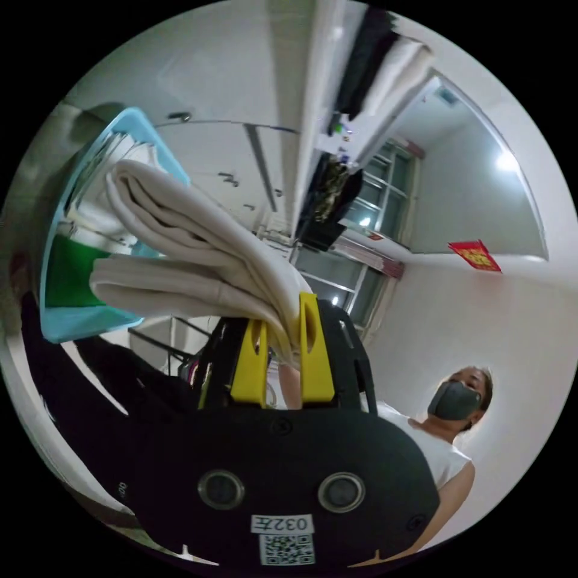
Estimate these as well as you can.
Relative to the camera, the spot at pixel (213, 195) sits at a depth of 954 mm.
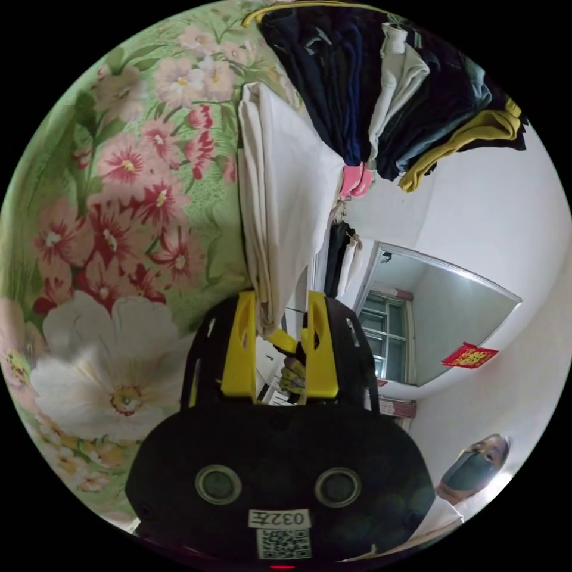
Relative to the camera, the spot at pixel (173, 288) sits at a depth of 104 mm.
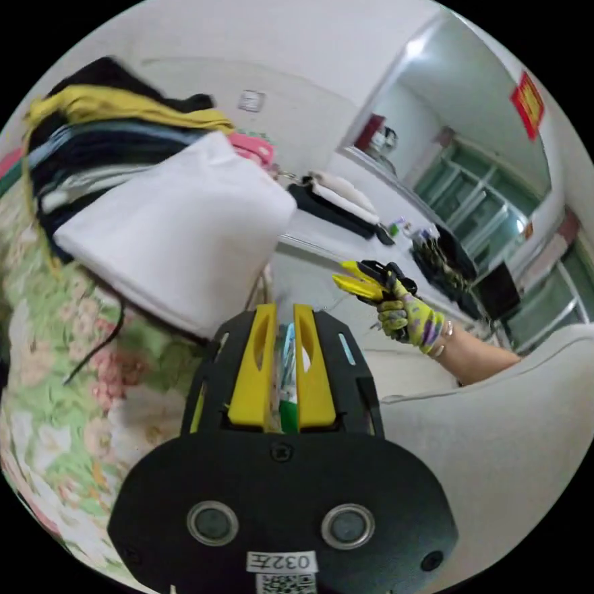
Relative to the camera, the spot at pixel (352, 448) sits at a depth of 45 mm.
